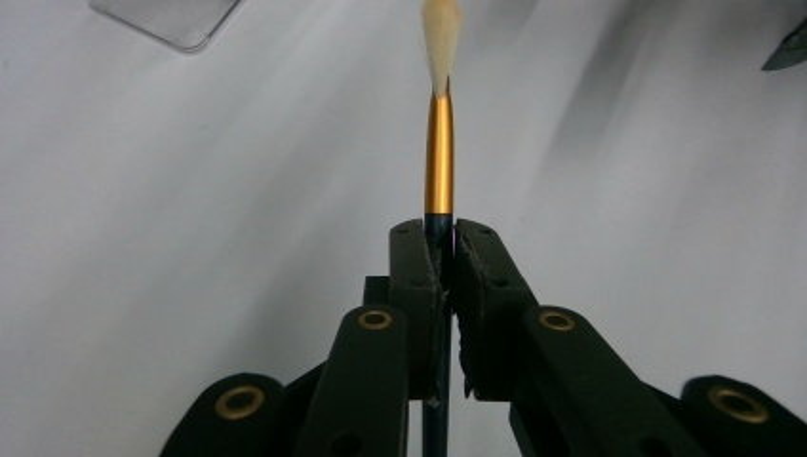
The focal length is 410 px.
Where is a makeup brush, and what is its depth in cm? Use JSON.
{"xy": [440, 153], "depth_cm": 9.6}
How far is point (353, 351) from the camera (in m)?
0.06
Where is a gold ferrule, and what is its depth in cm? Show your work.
Location: (440, 117)
Opposite edges: (438, 98), (438, 212)
Apparent size = 212 - 98 = 114 px
True size ≈ 2.7 cm
Distance from the camera = focal length · true size / apparent size = 410 · 2.7 / 114 = 9.7 cm
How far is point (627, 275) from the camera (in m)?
0.19
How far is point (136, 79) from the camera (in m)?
0.19
